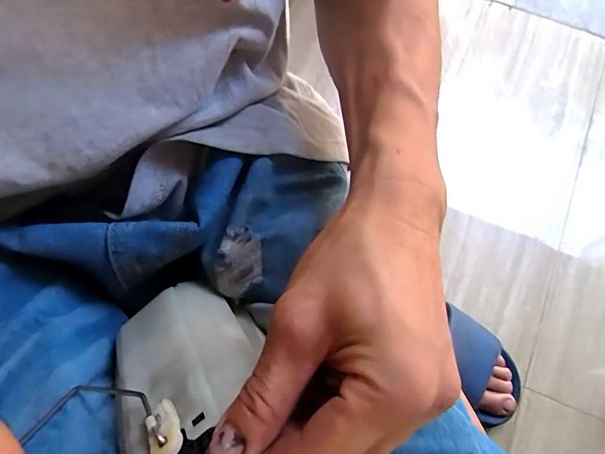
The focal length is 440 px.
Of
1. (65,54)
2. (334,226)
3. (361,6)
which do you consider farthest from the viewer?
(361,6)

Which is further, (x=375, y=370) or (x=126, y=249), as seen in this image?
(x=126, y=249)

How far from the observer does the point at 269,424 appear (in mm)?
167

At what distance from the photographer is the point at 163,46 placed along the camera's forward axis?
0.23 metres

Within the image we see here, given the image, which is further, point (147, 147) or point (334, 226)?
point (147, 147)

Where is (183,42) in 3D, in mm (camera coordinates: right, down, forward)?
(-62, -97, 238)

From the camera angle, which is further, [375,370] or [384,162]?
[384,162]

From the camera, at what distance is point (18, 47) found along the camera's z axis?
0.667 ft

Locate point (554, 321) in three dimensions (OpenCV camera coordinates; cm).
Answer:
(37.3, 14.0, 61.7)

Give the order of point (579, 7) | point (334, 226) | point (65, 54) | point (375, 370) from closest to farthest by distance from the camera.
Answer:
point (375, 370) → point (334, 226) → point (65, 54) → point (579, 7)

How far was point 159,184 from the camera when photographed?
0.27m

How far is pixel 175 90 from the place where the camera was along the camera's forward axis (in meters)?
0.24

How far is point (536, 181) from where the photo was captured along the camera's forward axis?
682 millimetres

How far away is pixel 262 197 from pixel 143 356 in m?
0.11

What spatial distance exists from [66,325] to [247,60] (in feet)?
0.61

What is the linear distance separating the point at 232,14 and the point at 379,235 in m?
0.14

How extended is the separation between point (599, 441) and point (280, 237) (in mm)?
568

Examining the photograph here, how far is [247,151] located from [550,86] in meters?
0.71

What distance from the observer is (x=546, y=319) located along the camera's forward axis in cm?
61.8

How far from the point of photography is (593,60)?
770 millimetres

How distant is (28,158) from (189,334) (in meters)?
0.12

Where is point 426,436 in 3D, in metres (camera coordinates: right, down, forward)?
(0.063, 0.107, 0.215)

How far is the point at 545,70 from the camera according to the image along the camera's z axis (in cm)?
78.4
